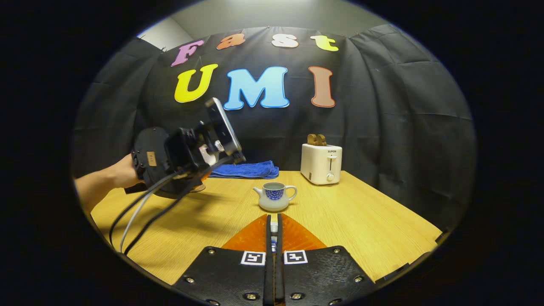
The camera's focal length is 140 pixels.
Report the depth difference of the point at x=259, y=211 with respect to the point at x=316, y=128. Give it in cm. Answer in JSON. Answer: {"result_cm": -37.4}
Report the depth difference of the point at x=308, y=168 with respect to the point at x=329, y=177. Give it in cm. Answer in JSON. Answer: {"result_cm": 7.3}
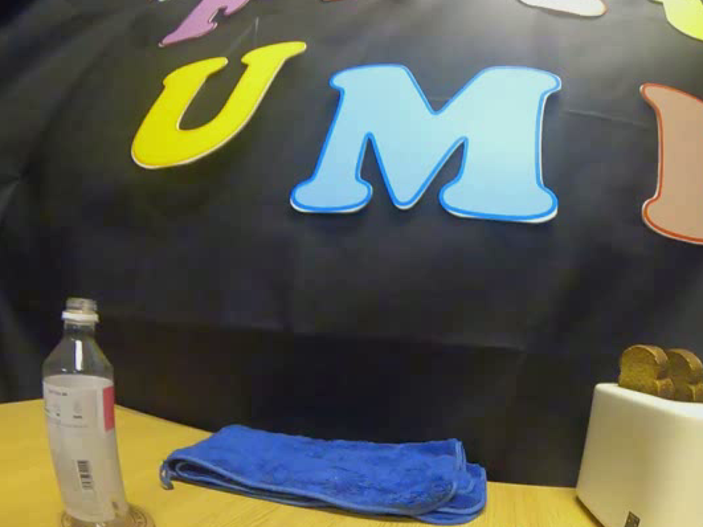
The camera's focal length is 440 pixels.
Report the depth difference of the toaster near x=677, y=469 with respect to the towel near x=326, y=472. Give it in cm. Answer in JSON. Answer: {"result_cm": -20.2}
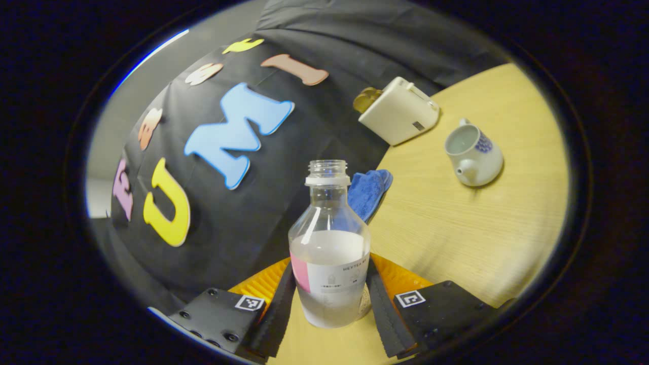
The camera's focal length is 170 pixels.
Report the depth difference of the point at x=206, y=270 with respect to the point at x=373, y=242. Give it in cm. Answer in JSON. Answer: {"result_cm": 12.6}
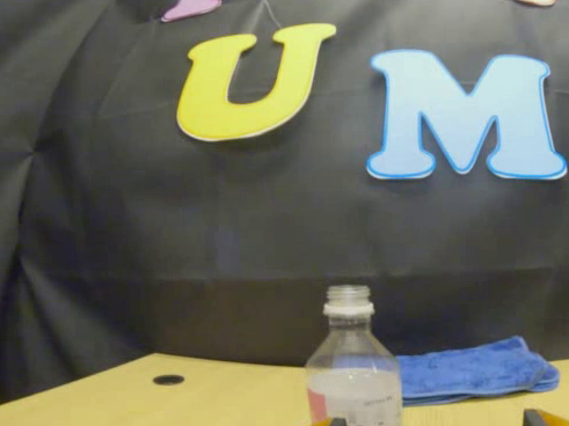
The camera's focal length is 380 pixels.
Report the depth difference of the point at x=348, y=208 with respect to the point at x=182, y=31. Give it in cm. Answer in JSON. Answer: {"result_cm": -28.6}
